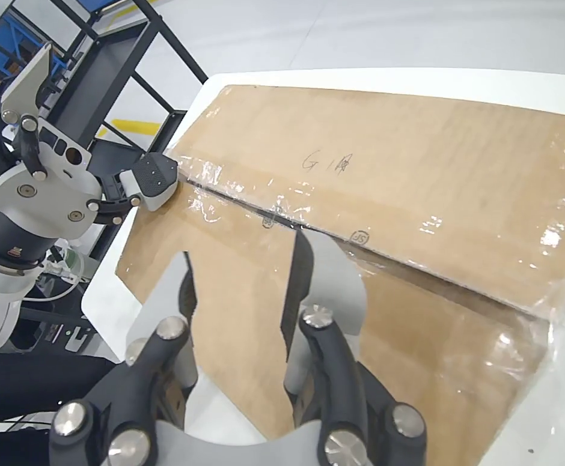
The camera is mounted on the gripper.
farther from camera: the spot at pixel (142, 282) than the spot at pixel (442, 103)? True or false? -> True.
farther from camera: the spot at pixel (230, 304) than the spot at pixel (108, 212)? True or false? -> False.
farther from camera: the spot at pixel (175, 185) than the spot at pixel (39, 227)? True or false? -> True.
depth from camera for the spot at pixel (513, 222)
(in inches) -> Roughly 5.9 in.
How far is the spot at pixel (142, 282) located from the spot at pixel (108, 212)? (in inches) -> Roughly 2.7 in.
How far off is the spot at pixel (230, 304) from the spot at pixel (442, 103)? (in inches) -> Roughly 7.7 in.
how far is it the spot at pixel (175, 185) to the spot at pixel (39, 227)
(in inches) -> Roughly 4.4 in.
